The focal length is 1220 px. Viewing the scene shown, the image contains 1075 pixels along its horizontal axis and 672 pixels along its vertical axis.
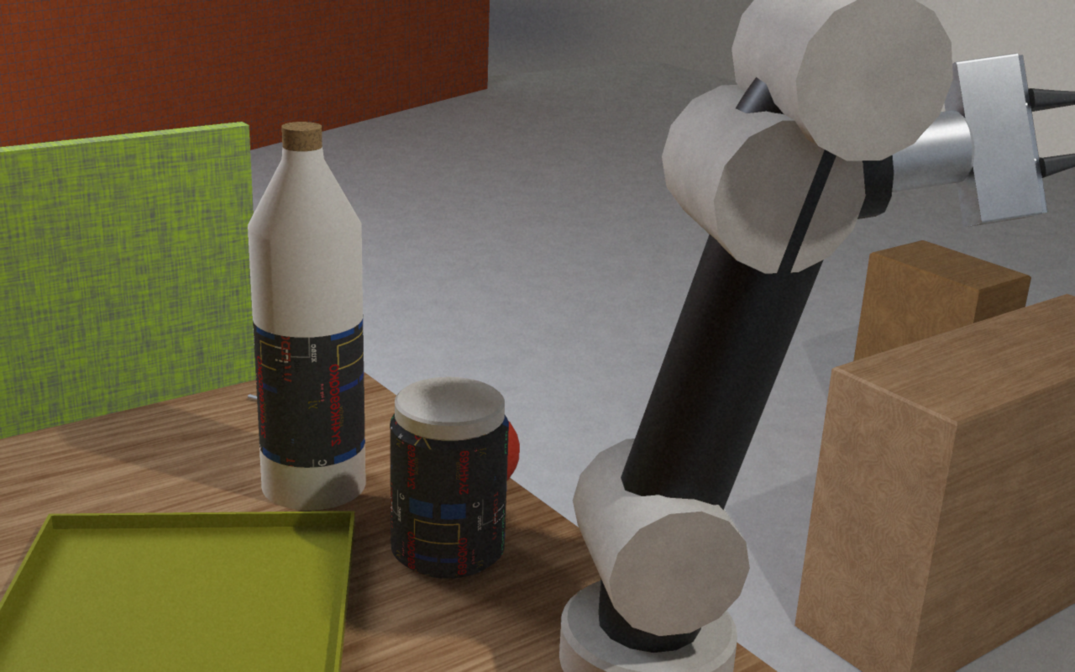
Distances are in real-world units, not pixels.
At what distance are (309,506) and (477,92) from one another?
515.6 cm

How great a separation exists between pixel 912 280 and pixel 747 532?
621 mm

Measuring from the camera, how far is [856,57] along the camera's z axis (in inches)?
25.54

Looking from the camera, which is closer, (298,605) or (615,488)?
(615,488)

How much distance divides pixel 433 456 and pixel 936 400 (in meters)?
1.080

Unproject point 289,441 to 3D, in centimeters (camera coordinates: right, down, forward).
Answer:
(-20.0, 8.5, 98.6)

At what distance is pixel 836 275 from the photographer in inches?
144.96

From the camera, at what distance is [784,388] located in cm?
290.6

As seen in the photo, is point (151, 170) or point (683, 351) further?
point (151, 170)

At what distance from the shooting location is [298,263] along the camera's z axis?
92.6cm

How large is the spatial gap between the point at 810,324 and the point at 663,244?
2.382 ft

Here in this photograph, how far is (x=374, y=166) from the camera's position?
462.6 cm

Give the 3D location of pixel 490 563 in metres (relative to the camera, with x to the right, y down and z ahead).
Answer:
(-0.036, 0.173, 0.932)

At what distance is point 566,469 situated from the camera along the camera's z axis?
98.15 inches

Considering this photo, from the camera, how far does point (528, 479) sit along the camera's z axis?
245.1cm

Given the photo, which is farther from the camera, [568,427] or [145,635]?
[568,427]

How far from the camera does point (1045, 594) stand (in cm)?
203.3

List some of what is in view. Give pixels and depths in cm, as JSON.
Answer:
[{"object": "jar", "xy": [448, 476], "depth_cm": 88.5}]
